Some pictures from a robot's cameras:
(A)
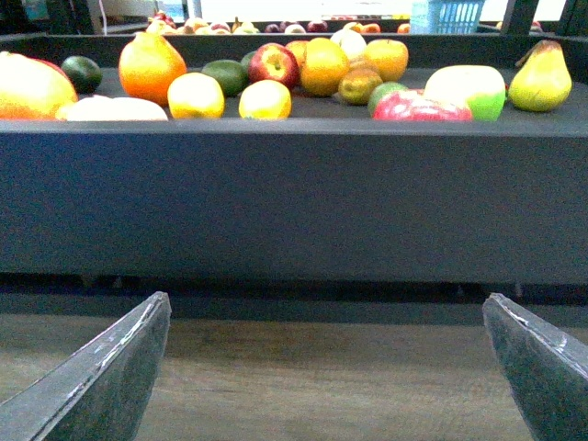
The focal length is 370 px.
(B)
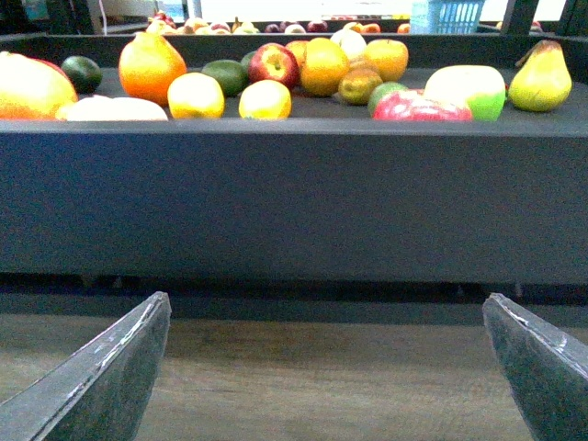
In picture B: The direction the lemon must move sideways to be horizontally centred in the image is right.
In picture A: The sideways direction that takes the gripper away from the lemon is right.
